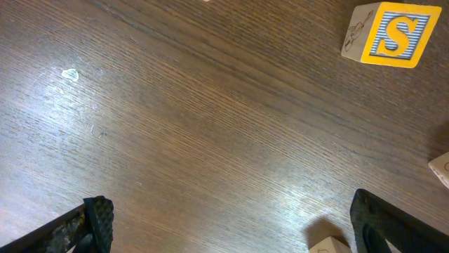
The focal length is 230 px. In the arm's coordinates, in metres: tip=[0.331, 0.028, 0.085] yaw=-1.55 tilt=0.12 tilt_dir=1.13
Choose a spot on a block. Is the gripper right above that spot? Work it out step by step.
Block: pixel (390, 29)
Spot straight below the gripper: (237, 123)
Error right in the picture: about 0.079 m
Error up in the picture: about 0.070 m
Picture right, in the arm's axes = (cos(yaw), sin(yaw)) = (cos(-1.55), sin(-1.55)) = (0.021, -1.000)
Picture up, in the arm's axes = (-sin(yaw), cos(yaw)) = (1.000, 0.021)
Move = error right * picture right + error up * picture up = 0.079 * (0.021, -1.000) + 0.070 * (1.000, 0.021) = (0.072, -0.078) m
Target = tip + move = (0.331, 0.028) + (0.072, -0.078) = (0.403, -0.050) m
Distance to move = sqrt(0.072^2 + (-0.078)^2) = 0.106 m
Lined up (within 0.02 m)? 0.106 >= 0.02, so no
